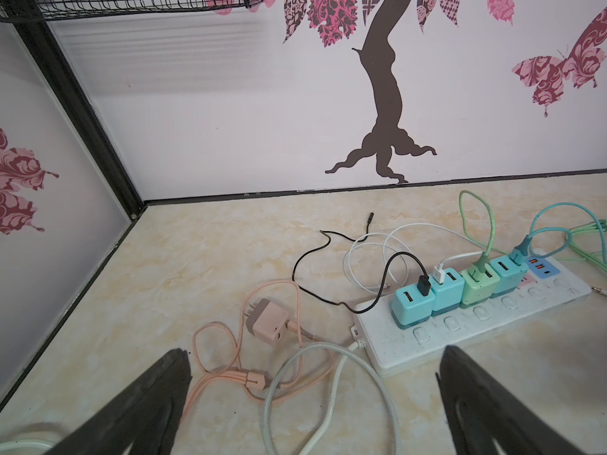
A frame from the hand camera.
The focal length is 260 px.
Q: camera distance: the spot at (387, 355) less than the spot at (566, 180)?
A: yes
Q: Would you say the spot at (135, 128) is behind the spot at (292, 41), depth-wise, from the camera's view?
A: yes
Q: distance from camera to the spot at (404, 374) in cm?
A: Somewhere near 31.0 centimetres.
Q: Roughly how far is the spot at (566, 180) from the spot at (292, 41) in the actual scene in cm?
A: ~63.0 centimetres
Q: Is the spot at (444, 112) nearer to the point the photo was taken from than the spot at (205, 178)?
A: yes
Q: How distant is the spot at (404, 374) from the spot at (444, 112) in cm?
A: The distance is about 48.1 centimetres.
Q: Compute the norm of the vector from the spot at (387, 355) to the spot at (205, 178). Use cm.
A: approx 51.1 centimetres
